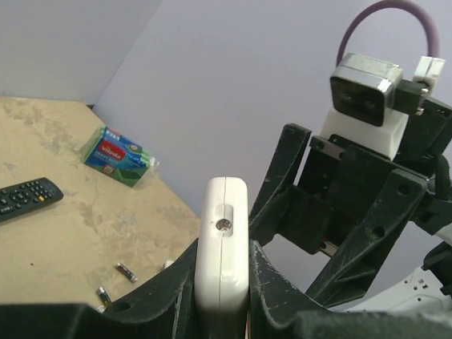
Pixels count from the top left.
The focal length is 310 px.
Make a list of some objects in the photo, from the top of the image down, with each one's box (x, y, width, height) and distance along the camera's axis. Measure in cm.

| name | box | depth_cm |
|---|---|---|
| blue green sponge pack | [83, 127, 72, 60] | 64.3 |
| small battery | [115, 263, 23, 20] | 51.6 |

